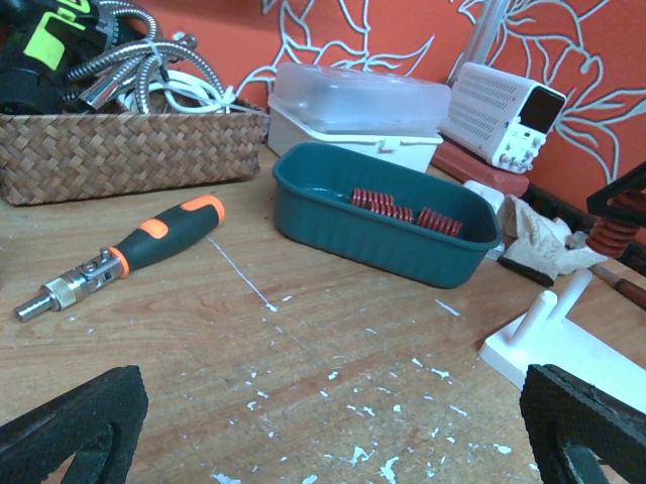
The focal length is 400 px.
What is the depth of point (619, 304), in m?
0.472
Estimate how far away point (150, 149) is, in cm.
39.5
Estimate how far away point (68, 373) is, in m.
0.235
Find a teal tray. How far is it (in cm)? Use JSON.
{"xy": [317, 175], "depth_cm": 51.4}
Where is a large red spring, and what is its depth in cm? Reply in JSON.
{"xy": [609, 239], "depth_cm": 31.3}
